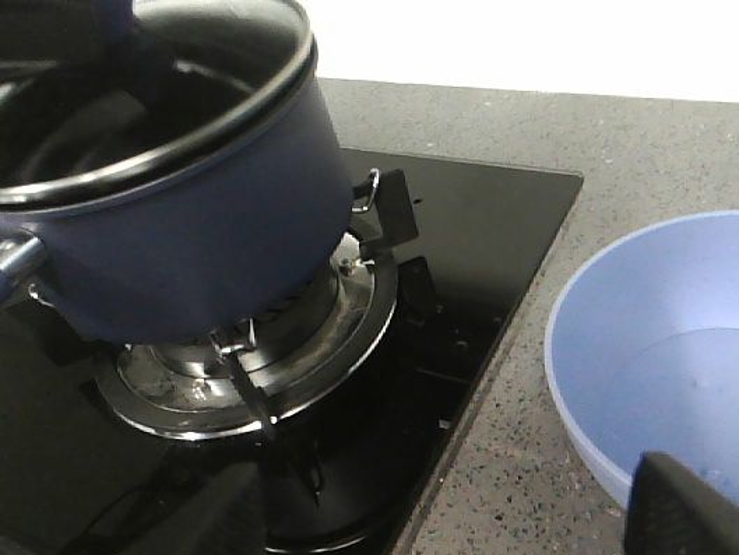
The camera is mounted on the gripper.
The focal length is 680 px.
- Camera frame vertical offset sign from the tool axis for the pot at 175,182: up
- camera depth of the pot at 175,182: 24.8 centimetres
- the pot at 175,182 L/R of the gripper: left
